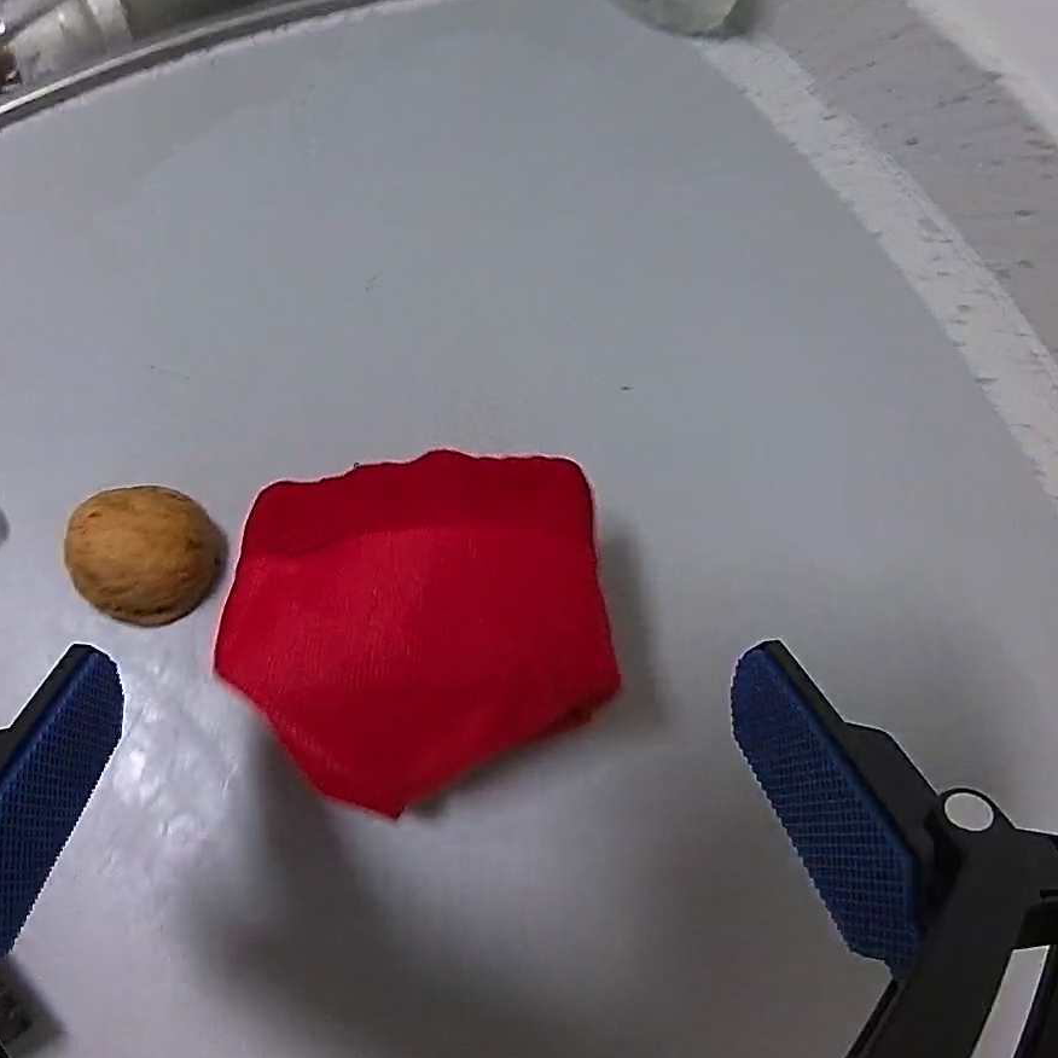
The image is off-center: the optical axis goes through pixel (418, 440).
What is the position of the crumpled red wrapper expressed in the camera frame? Axes: x right, y up, z forward. Answer in centimetres. -> 0.0, -2.5, 11.1
Determine the vector, in centimetres, from the camera's origin to the brown walnut, with components along x right, y up, z forward. -> -5.9, -2.1, 14.5
